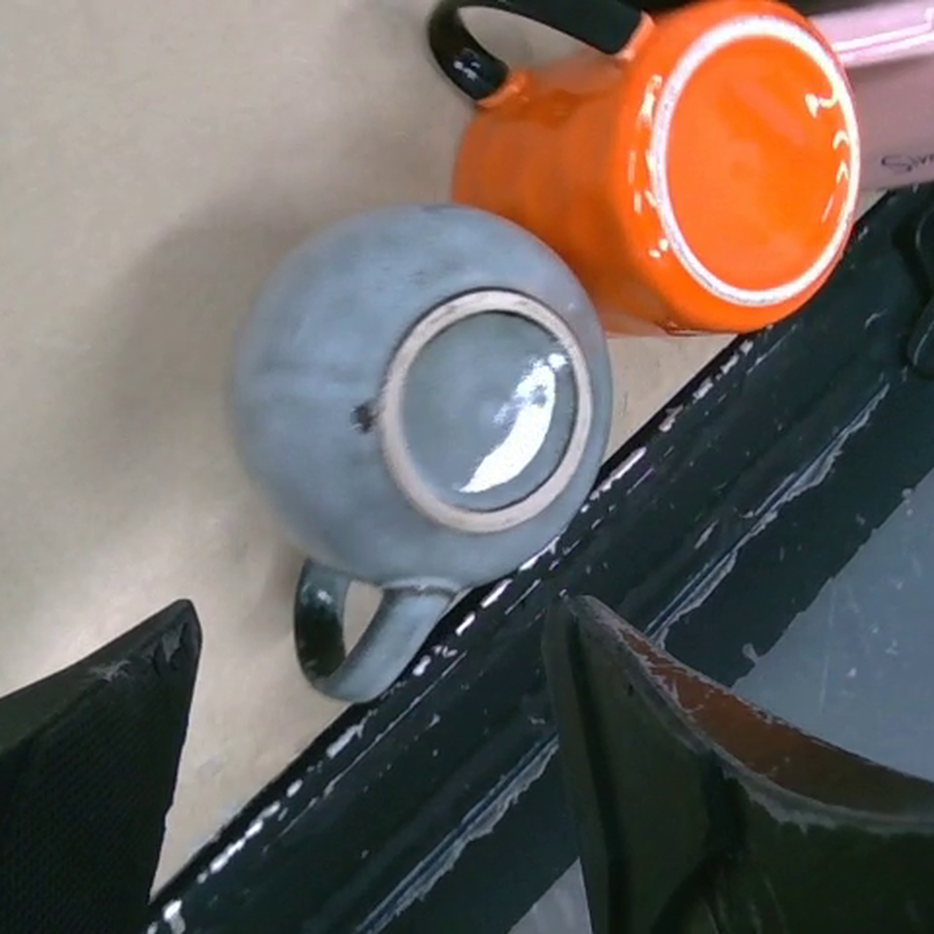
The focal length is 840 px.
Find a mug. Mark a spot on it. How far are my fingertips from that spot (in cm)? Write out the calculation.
Where the fingertips would meet: at (389, 616), depth ≈ 14.8 cm
Mug: at (664, 146), depth ≈ 19.4 cm
Forward = object depth − fingertip depth = 19.4 − 14.8 = 4.6 cm
Right of the fingertips ≈ 6.2 cm
Down from the fingertips ≈ -10.1 cm
Distance = √(forward² + right² + down²) = √(4.6² + 6.2² + (-10.1)²) = 12.7 cm
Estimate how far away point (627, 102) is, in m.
0.19
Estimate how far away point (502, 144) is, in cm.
23.7
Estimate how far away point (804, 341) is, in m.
0.33
